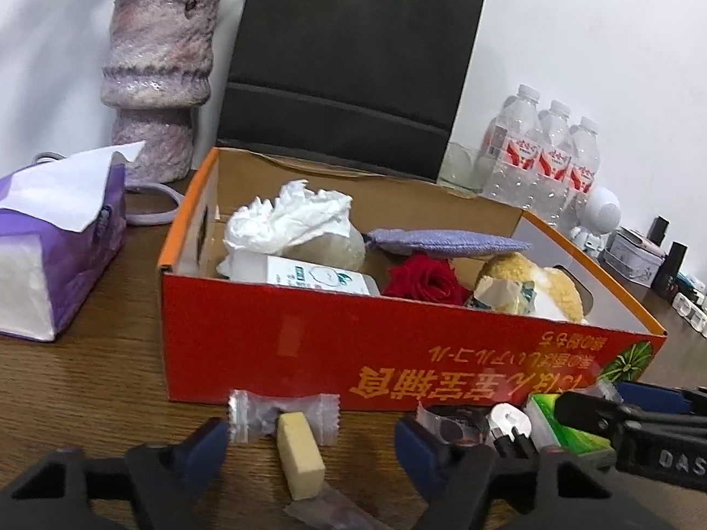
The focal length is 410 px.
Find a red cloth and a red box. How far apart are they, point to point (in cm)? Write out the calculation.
Red cloth: pixel (422, 277), depth ≈ 24.8 cm
Red box: pixel (262, 338), depth ≈ 16.6 cm
Gap in the image plane ≈ 9.6 cm
Depth gap = 24.8 − 16.6 = 8.2 cm
Total distance = √(gap in the image plane² + depth gap²) = √(9.6² + 8.2²) = 12.6 cm
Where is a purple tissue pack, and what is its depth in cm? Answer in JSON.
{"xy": [8, 272], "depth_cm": 16.6}
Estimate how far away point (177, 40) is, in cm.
33.2
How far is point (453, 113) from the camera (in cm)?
39.1
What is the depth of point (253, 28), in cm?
33.3
